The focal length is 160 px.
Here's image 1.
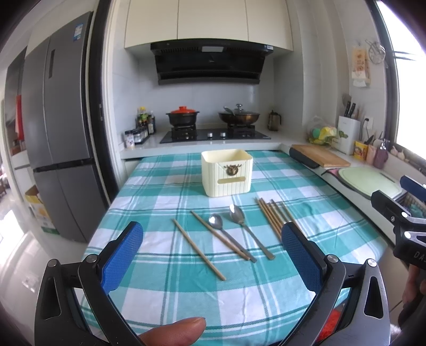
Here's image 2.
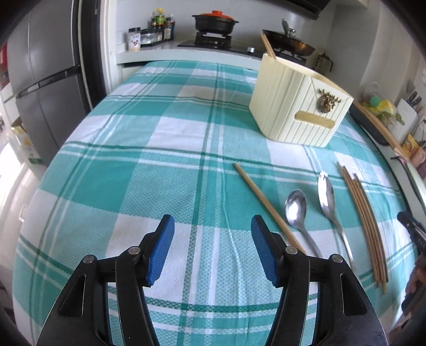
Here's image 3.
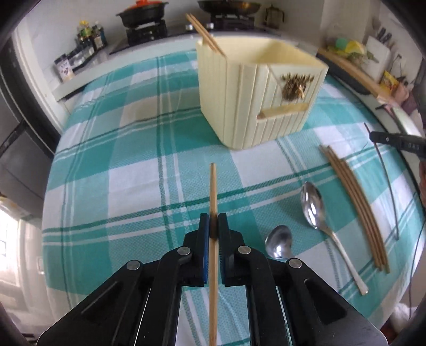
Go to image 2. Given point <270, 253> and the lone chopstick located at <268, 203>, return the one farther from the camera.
the lone chopstick located at <268, 203>
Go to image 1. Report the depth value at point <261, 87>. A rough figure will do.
about 1.34 m
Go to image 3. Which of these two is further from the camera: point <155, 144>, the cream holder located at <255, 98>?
point <155, 144>
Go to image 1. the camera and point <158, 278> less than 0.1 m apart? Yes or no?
no
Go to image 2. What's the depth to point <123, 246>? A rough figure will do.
about 0.13 m
